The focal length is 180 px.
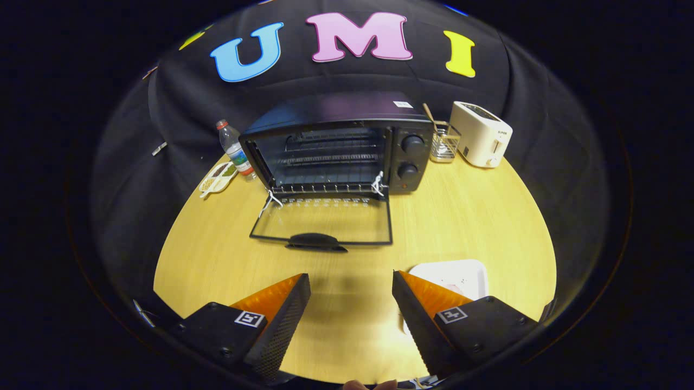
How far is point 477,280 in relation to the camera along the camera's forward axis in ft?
0.750

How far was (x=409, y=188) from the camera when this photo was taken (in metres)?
0.359

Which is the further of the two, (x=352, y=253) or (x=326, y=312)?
(x=352, y=253)

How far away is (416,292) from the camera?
0.335 ft

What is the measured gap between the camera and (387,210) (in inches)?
14.04

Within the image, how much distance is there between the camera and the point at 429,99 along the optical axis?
52.1 cm

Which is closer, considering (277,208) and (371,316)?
(371,316)

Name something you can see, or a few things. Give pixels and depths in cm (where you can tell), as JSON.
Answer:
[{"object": "black toaster oven", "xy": [347, 143]}, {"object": "white toaster", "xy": [481, 134], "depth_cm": 33.2}, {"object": "white plate", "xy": [461, 273], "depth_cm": 24.6}, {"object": "wire utensil holder", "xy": [444, 142]}, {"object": "round wooden table", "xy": [488, 227], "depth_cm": 29.6}, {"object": "wire rack", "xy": [325, 160]}]

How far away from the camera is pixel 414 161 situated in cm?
28.7

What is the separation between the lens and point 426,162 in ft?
0.945

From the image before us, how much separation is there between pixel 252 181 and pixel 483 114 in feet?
2.427

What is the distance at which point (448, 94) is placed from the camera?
1.601 feet

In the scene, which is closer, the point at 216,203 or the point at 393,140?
the point at 393,140

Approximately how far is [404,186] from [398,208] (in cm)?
5.3

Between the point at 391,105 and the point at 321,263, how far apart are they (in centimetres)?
34.0

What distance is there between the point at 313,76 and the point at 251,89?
24.5cm

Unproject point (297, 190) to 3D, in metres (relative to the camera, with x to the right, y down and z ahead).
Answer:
(-0.114, -0.028, 0.365)

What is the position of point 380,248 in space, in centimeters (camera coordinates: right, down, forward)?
(5.3, 9.6, 30.5)
